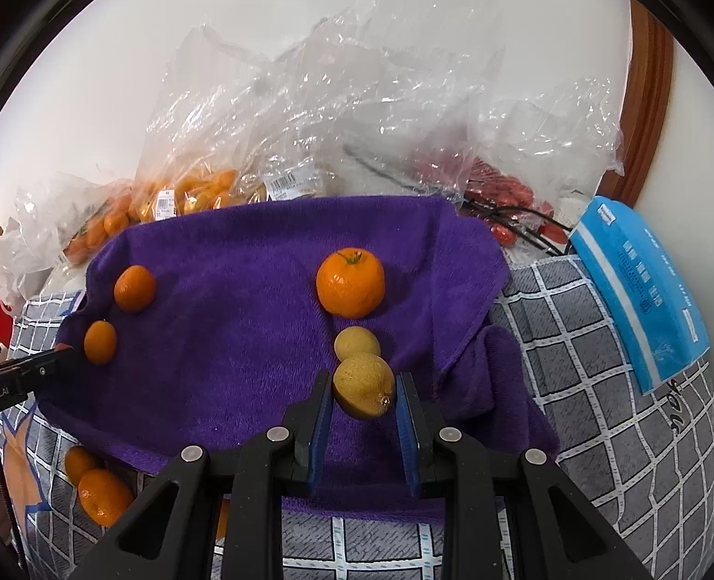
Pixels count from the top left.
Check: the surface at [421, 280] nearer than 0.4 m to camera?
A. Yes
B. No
A
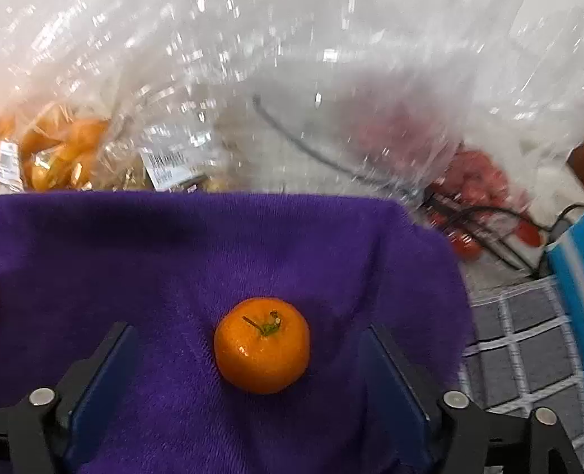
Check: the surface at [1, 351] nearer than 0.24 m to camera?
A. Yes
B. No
A
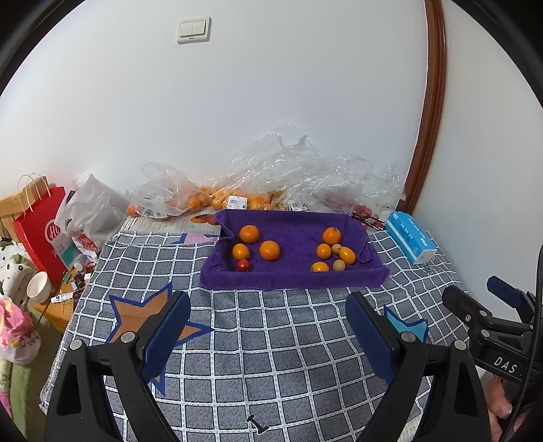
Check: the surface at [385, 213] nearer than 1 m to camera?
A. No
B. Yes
B
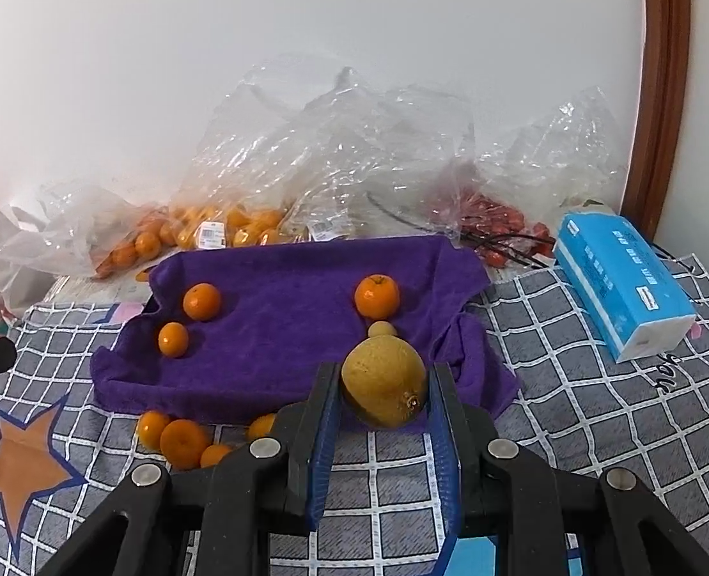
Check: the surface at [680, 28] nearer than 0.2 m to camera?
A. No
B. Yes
A
